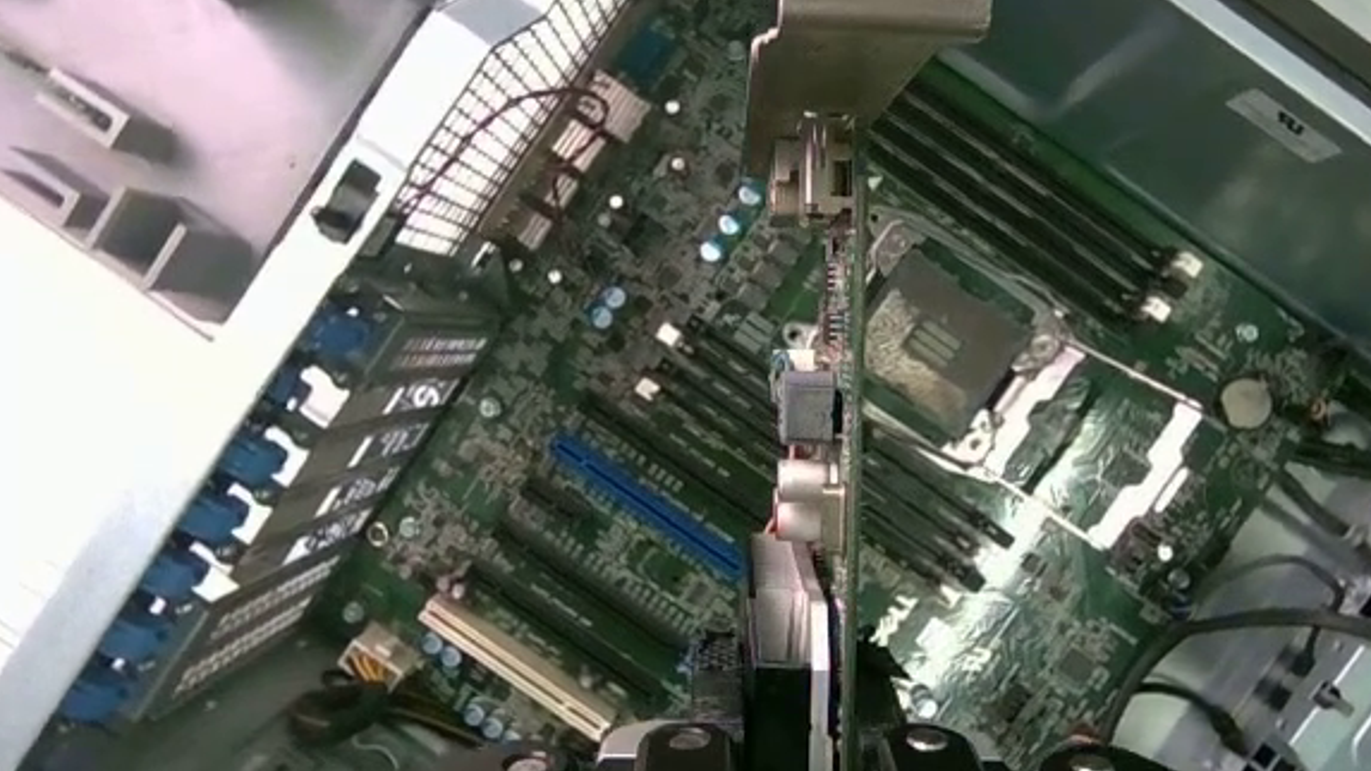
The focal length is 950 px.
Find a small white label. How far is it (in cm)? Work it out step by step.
Position in the image: (1298, 135)
Endpoints: (1239, 94), (1327, 157)
Size in the image = √((1327 - 1239)² + (157 - 94)²) = 108 px
Physical size ≈ 2.8 cm
Depth = focal length · physical size / size in the image = 950 · 2.8 / 108 = 24.6 cm
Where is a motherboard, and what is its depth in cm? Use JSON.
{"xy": [1089, 398], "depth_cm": 36.8}
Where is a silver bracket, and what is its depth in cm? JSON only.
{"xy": [867, 8], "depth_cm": 10.8}
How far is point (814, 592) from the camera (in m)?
0.140
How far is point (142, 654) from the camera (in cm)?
26.1
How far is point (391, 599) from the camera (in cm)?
37.9
